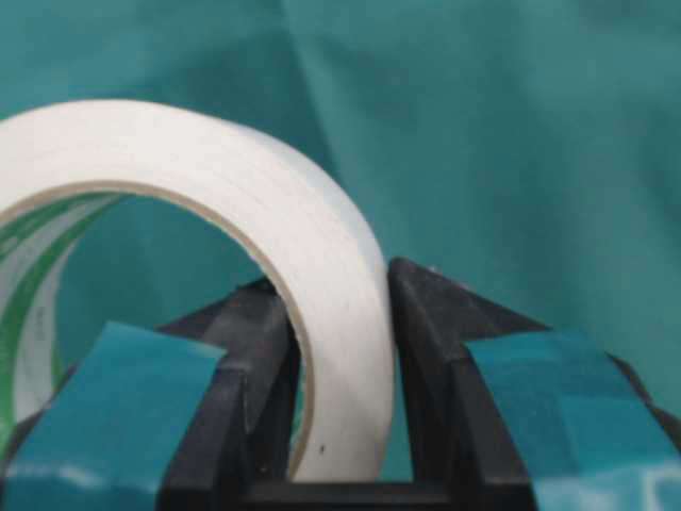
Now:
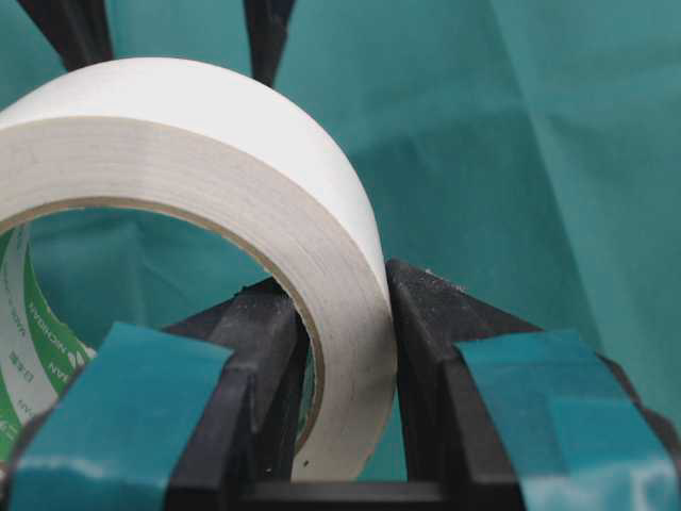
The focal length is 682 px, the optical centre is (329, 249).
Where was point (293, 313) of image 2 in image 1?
on the gripper
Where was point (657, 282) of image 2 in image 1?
[420, 215]
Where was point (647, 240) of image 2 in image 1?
[407, 167]
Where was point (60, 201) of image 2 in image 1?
moved
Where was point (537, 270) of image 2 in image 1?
hidden
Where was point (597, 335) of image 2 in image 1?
hidden
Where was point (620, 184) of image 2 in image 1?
[374, 103]
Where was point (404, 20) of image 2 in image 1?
out of view
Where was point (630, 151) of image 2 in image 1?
[382, 60]
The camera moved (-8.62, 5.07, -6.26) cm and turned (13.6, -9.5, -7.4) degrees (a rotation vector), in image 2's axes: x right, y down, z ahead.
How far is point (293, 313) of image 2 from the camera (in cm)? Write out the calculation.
Match in image 1: it moves with the camera, so can't triangulate
Depth by eye ≈ 11.4 cm
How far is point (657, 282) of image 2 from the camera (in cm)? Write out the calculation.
Match in image 1: (420, 215)
Lens distortion: small
Corrected for the turn = (420, 215) rotated by (-13.6, 9.5, 7.4) degrees = (535, 401)
Parallax in x = 535 − 657 = -122 px
Pixels from centre = 535 − 329 = 206 px
Depth = (focal length × move right − pixels from centre × move ahead) ÷ parallax = (682 × (-8.62) − 206 × (-6.26)) ÷ (-122) = (-5878.84 − (-1289.56)) ÷ (-122) = -4589.28 ÷ (-122) = 37.6 cm
